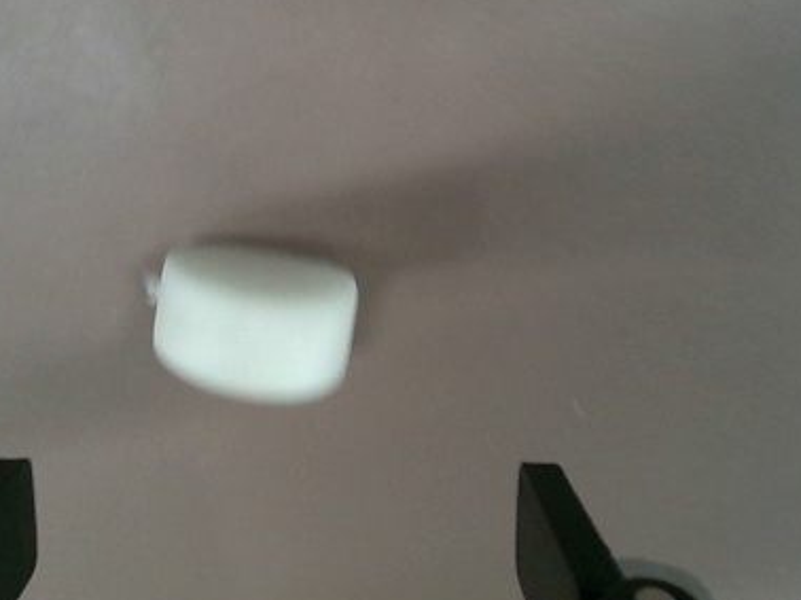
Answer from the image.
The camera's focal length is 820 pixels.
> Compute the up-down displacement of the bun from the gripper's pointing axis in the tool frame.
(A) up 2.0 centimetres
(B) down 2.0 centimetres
(A) up 2.0 centimetres
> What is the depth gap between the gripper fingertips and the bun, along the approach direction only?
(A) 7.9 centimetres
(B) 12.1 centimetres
(A) 7.9 centimetres
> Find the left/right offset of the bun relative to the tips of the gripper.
Left 1.0 centimetres
